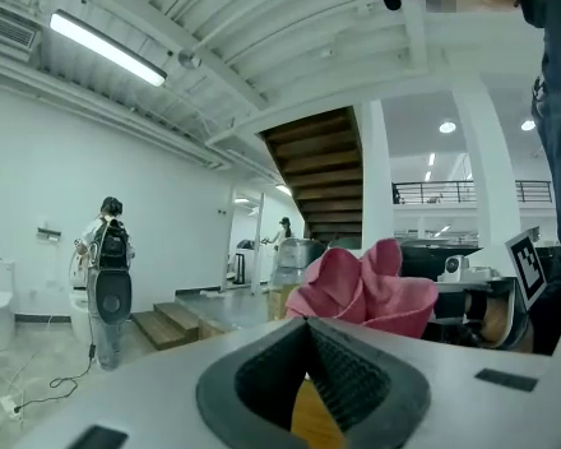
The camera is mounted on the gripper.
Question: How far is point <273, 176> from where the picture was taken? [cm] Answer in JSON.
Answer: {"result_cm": 385.7}

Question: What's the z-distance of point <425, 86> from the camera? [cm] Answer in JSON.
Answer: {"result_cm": 120.1}

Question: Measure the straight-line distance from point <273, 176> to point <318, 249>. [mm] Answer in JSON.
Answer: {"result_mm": 1818}

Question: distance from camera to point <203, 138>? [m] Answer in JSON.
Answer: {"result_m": 3.029}

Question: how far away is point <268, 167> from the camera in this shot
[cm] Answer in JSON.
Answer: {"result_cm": 367.6}

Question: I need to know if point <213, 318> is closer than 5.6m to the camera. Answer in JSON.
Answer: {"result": true}

